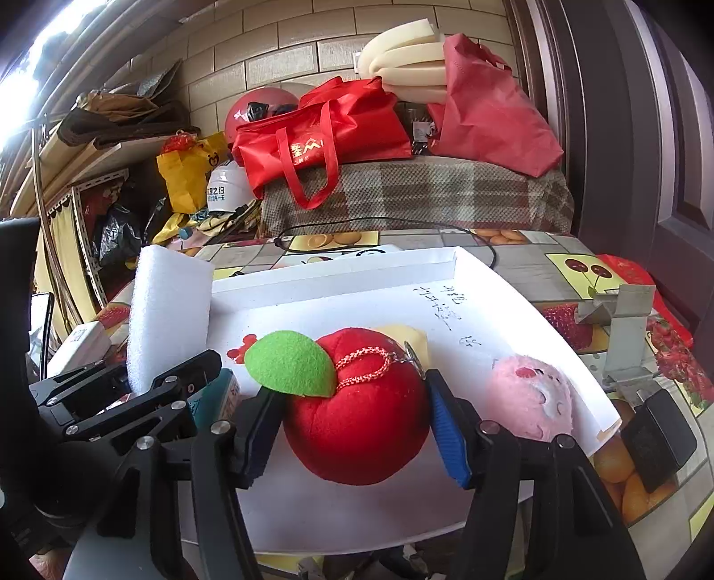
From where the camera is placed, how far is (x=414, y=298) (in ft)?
0.91

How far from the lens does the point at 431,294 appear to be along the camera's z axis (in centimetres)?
28.2

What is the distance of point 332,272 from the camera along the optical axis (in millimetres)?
288

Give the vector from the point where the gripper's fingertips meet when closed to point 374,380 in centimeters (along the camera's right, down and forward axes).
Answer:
(0.6, -0.8, -3.2)

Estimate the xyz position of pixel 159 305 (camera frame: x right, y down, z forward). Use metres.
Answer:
(-0.101, 0.001, 0.118)

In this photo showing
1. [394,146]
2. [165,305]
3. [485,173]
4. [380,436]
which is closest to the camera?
[380,436]

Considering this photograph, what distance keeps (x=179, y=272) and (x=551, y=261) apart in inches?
17.07

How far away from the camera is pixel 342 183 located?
55.6cm

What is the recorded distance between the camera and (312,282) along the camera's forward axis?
0.29m

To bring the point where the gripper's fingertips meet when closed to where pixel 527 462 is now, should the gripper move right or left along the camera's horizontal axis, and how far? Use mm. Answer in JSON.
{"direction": "right", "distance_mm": 51}

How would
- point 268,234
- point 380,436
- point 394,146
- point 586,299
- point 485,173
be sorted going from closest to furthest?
point 380,436
point 586,299
point 485,173
point 394,146
point 268,234

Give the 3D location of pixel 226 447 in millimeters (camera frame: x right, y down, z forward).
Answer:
(-38, 44, 68)

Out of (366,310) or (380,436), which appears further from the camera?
(366,310)

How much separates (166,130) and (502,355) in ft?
3.56

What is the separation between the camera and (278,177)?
0.55 meters

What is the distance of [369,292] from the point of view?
29.5cm

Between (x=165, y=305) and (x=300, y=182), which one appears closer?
(x=165, y=305)

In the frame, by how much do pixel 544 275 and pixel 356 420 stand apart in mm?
332

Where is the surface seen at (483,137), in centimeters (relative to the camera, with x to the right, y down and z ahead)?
(25.8, -32.9, 43.2)

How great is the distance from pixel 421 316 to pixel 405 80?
1.935ft

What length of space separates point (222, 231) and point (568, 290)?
30.20 inches

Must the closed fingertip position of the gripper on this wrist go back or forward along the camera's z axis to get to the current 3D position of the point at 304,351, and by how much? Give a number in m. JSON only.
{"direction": "back", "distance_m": 0.021}

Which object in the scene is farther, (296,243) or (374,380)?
(296,243)

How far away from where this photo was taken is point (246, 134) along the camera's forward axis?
1.770ft

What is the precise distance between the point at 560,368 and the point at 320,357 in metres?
0.16

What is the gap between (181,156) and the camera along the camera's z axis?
24.21 inches

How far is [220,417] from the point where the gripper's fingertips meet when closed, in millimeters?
92
